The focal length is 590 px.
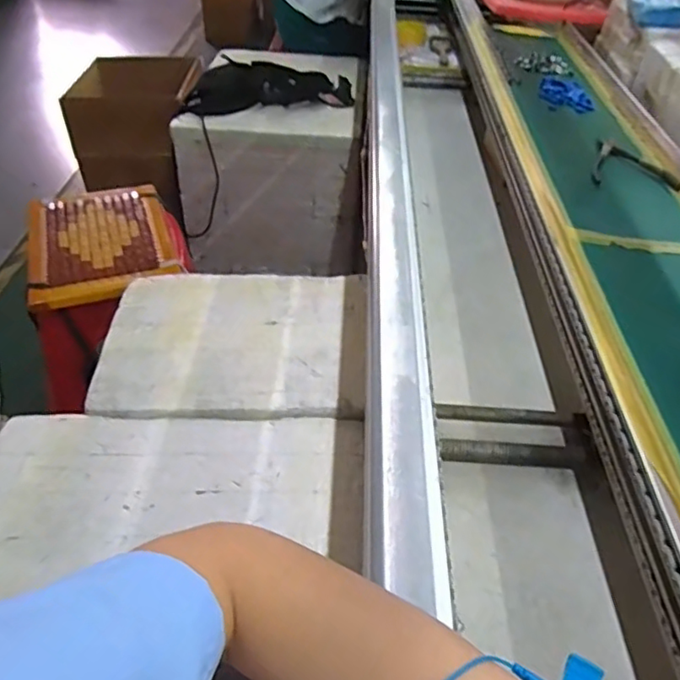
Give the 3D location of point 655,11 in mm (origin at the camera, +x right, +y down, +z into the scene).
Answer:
(592, -617, 1103)

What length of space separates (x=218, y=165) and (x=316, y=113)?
28.8 centimetres

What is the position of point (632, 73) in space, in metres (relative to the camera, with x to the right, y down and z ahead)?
(0.556, -0.506, 1.116)

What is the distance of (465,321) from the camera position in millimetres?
709

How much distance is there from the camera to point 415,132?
110.1 cm

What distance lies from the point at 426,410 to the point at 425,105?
1000 mm

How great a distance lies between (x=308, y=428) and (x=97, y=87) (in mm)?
1537

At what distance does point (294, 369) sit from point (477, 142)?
587mm

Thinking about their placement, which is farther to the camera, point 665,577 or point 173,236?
point 173,236

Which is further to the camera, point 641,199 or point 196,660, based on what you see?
point 641,199

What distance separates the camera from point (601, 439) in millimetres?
494

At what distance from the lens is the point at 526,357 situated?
26.72 inches

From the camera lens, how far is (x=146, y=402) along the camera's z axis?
0.765 metres

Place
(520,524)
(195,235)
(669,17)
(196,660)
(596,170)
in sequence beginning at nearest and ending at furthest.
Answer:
(196,660) → (520,524) → (596,170) → (669,17) → (195,235)

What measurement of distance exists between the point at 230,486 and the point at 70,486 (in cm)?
17.9

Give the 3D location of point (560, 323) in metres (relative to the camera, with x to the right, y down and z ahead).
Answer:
(0.225, -0.017, 0.598)

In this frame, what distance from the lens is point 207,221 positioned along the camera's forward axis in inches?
61.88

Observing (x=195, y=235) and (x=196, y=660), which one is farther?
(x=195, y=235)

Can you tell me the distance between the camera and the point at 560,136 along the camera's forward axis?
855 millimetres

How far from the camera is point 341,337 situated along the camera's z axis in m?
0.861

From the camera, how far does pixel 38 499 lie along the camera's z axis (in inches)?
25.32

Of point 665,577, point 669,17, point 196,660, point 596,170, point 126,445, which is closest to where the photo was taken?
point 196,660

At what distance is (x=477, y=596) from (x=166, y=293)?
0.656 meters
